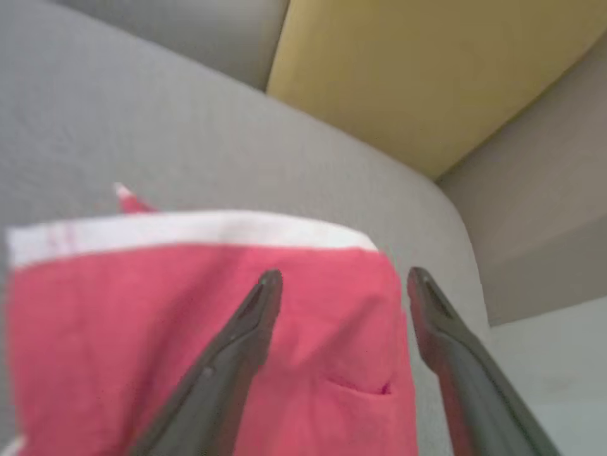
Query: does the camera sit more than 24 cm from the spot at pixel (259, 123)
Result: yes
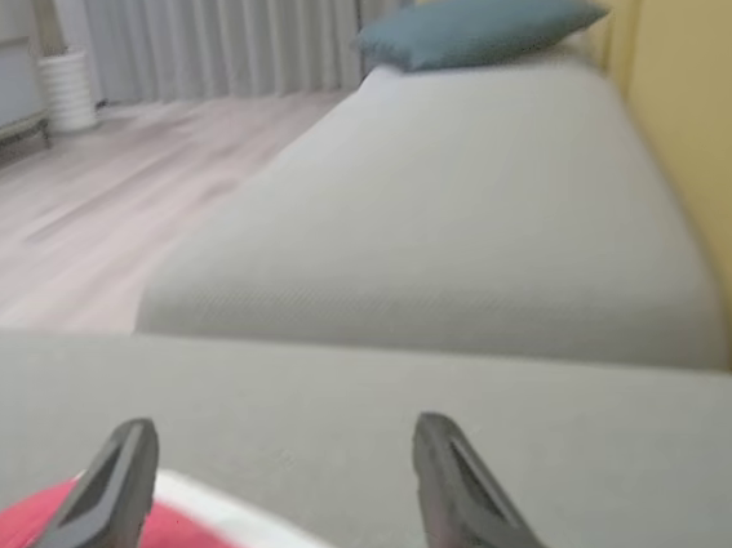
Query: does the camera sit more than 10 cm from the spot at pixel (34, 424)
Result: yes
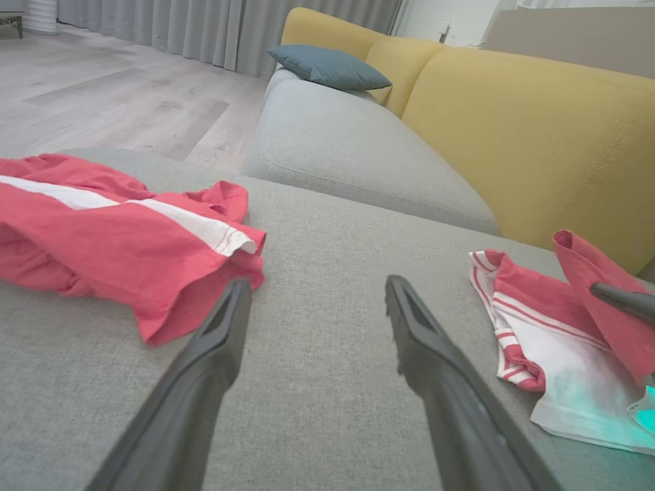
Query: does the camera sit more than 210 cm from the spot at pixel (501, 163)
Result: no
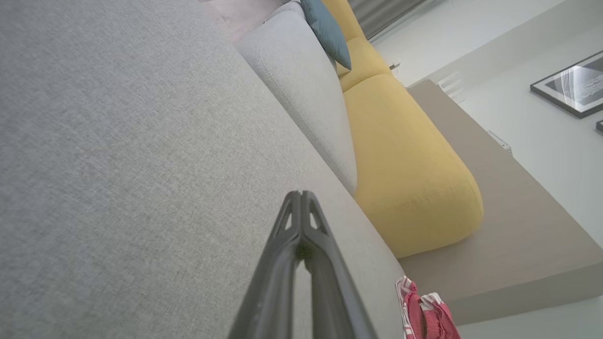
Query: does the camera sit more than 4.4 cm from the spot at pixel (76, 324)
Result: yes
